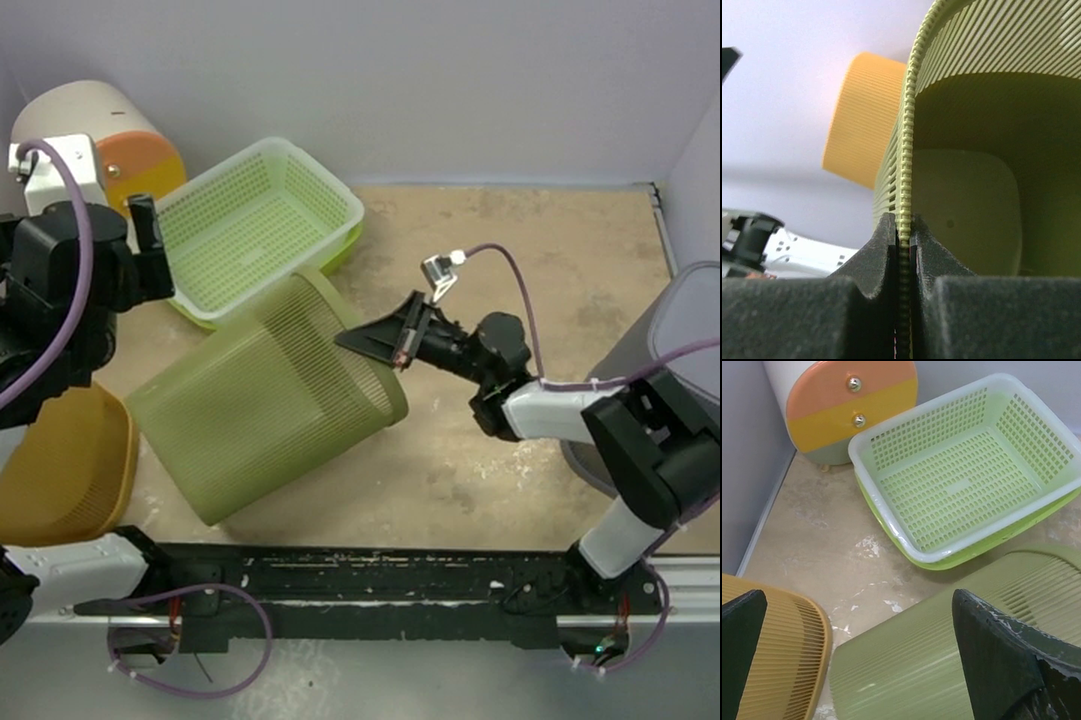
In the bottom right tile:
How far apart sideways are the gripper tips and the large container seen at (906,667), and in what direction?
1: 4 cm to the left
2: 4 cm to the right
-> 2
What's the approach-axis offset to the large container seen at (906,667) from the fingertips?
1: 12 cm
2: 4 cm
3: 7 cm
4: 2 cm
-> 2
